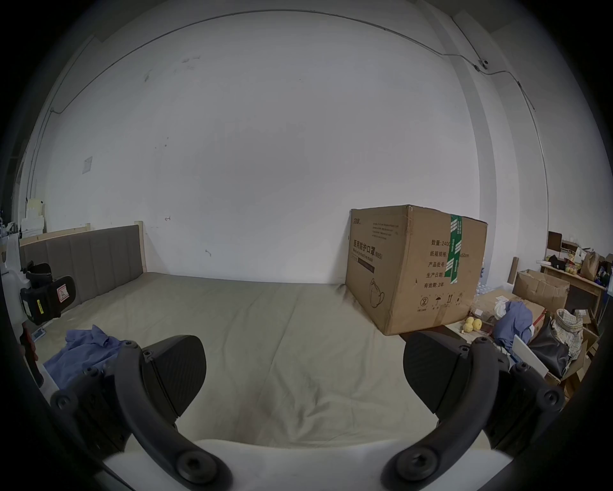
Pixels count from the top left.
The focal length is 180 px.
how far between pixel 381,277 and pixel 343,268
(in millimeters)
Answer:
489 millimeters
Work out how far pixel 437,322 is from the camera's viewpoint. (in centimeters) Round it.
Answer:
62 centimeters
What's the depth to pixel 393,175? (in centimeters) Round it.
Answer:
111 centimeters
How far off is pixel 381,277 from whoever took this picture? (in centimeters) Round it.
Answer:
70 centimeters
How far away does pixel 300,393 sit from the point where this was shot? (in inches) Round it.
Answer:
14 inches
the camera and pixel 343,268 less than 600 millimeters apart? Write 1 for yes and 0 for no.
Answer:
0
